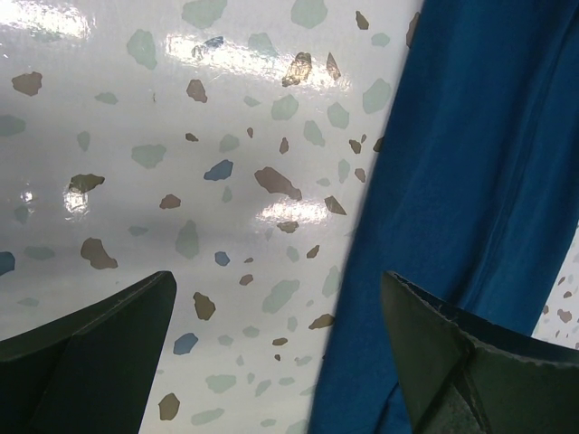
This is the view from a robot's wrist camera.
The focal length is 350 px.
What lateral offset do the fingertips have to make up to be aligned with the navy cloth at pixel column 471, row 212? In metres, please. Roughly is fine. right: 0.13 metres
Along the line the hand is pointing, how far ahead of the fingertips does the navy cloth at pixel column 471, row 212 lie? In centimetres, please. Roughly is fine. 8 centimetres
